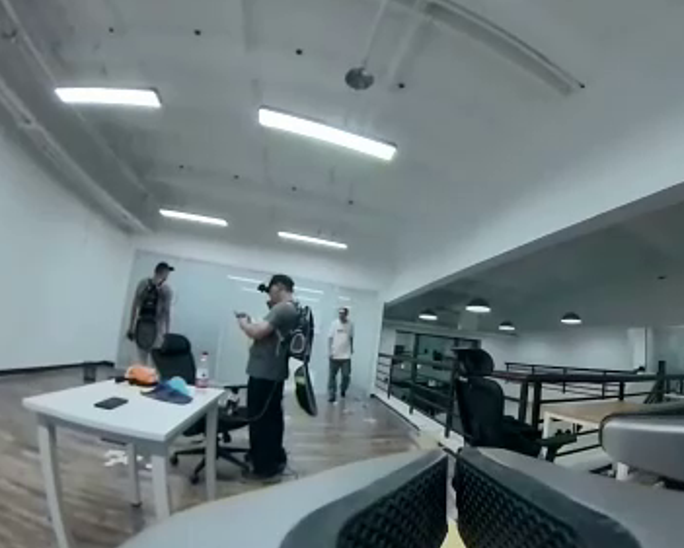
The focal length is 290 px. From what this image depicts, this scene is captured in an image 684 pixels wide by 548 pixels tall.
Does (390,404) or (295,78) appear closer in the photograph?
(295,78)

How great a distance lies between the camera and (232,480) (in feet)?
6.675

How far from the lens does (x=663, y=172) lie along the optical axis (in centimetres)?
101.5

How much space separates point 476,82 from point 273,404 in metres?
3.377

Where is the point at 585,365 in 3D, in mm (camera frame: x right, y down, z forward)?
(5428, 2087, 4937)

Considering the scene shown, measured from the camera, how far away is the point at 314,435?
10.898 ft

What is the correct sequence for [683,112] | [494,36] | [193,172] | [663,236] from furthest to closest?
[193,172], [663,236], [494,36], [683,112]

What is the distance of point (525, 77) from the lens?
2.120m

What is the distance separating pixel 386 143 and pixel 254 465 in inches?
113.12

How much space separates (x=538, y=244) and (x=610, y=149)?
1.004 m

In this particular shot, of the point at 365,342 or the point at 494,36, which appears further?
the point at 365,342

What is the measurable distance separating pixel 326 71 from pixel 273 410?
317.0 centimetres

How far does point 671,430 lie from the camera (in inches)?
3.07

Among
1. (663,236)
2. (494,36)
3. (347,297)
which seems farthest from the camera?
(347,297)

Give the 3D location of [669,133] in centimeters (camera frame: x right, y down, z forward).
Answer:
(183.6, -96.8, 98.0)

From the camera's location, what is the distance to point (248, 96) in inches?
135.52

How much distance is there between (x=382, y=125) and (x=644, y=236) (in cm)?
466.1

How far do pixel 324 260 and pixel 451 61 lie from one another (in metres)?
4.765

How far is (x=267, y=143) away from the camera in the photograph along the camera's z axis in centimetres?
433.1

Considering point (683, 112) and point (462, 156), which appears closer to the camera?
point (683, 112)

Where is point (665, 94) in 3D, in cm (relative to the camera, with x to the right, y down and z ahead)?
(189.3, -129.3, 99.8)

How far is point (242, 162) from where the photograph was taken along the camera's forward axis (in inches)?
196.53

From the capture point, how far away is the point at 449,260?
146.47 inches
